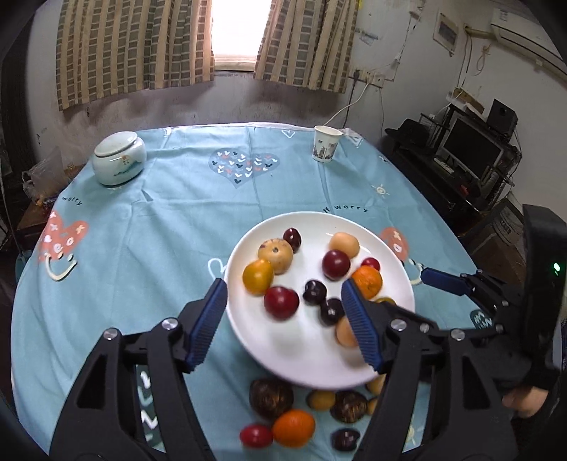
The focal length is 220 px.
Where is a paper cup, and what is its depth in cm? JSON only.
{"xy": [325, 141], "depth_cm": 50.3}
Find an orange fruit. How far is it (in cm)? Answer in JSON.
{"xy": [367, 277], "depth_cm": 25.4}
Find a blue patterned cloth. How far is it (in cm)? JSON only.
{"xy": [148, 242], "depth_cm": 28.8}
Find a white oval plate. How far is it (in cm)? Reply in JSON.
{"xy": [300, 349], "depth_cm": 21.8}
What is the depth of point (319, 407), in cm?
16.4
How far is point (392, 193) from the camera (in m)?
0.473
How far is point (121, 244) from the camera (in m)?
0.272
